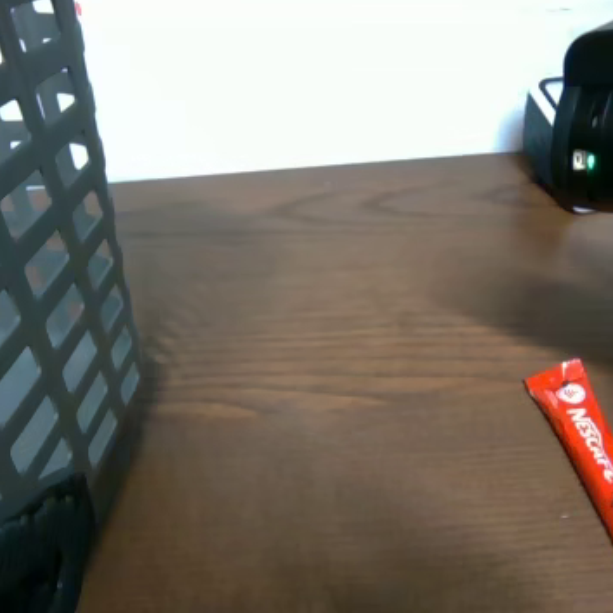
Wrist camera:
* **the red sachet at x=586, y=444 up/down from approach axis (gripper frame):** Down 11.8cm.
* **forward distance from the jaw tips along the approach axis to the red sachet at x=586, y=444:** 15.4cm.
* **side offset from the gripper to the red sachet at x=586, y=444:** Right 11.8cm.
